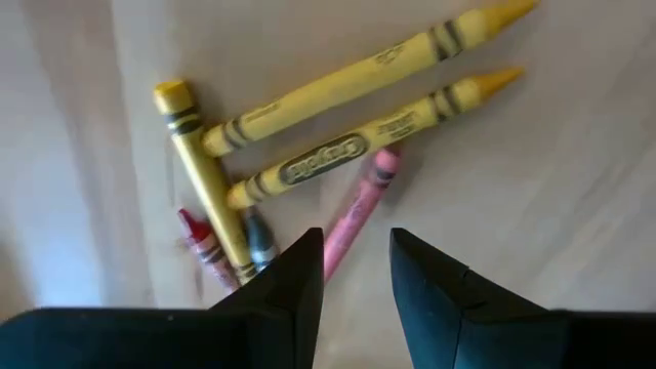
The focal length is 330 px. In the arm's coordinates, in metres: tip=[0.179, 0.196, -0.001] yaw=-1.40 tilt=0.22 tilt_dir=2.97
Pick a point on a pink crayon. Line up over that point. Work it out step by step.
Pink crayon: pixel (374, 182)
Going straight down, the gripper lands at: (360, 228)
Error right in the picture ~ 0.003 m
Error up in the picture ~ 0.018 m
Picture right, in the arm's axes = (cos(yaw), sin(yaw)) = (cos(-1.40), sin(-1.40)) = (0.170, -0.985)
Picture up, in the arm's axes = (-sin(yaw), cos(yaw)) = (0.985, 0.170)
Move = error right * picture right + error up * picture up = 0.003 * (0.170, -0.985) + 0.018 * (0.985, 0.170) = (0.018, 0.000) m
New position = tip + move = (0.179, 0.196) + (0.018, 0.000) = (0.197, 0.196) m
Length of the move = sqrt(0.018**2 + 0.000**2) = 0.018 m
Already lined up (within 0.02 m)? 0.018 < 0.02, so yes
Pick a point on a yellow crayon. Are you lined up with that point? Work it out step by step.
Yellow crayon: pixel (461, 96)
Going straight down, the gripper lands at: (360, 228)
Error right in the picture ~ 0.024 m
Error up in the picture ~ 0.048 m
Picture right, in the arm's axes = (cos(yaw), sin(yaw)) = (cos(-1.40), sin(-1.40)) = (0.170, -0.985)
Picture up, in the arm's axes = (-sin(yaw), cos(yaw)) = (0.985, 0.170)
Move = error right * picture right + error up * picture up = 0.024 * (0.170, -0.985) + 0.048 * (0.985, 0.170) = (0.051, -0.015) m
New position = tip + move = (0.179, 0.196) + (0.051, -0.015) = (0.230, 0.181) m
Length of the move = sqrt(0.051**2 + (-0.015)**2) = 0.053 m
Lined up (within 0.02 m)? 0.053 >= 0.02, so no
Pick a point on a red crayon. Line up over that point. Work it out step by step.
Red crayon: pixel (201, 239)
Going straight down, the gripper lands at: (360, 228)
Error right in the picture ~ -0.058 m
Error up in the picture ~ -0.004 m
Picture right, in the arm's axes = (cos(yaw), sin(yaw)) = (cos(-1.40), sin(-1.40)) = (0.170, -0.985)
Picture up, in the arm's axes = (-sin(yaw), cos(yaw)) = (0.985, 0.170)
Move = error right * picture right + error up * picture up = -0.058 * (0.170, -0.985) + (-0.004) * (0.985, 0.170) = (-0.014, 0.056) m
New position = tip + move = (0.179, 0.196) + (-0.014, 0.056) = (0.165, 0.252) m
Length of the move = sqrt((-0.014)**2 + 0.056**2) = 0.058 m
Already lined up (within 0.02 m)? 0.058 >= 0.02, so no
